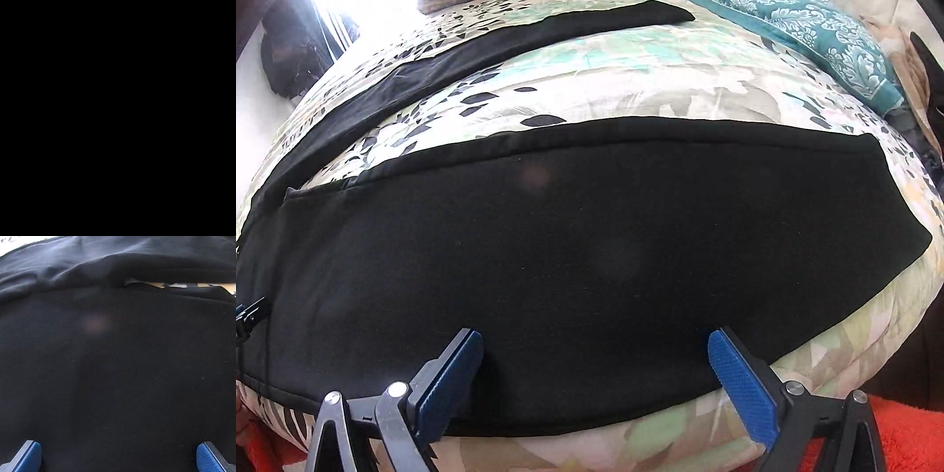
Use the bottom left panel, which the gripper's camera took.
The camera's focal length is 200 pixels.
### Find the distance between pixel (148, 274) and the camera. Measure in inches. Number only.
6.7

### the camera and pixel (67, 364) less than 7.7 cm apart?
No.

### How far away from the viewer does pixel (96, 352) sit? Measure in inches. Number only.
4.9

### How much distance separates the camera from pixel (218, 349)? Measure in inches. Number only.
4.7

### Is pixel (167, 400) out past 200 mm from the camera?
No.

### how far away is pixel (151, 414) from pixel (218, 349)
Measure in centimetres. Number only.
6.2

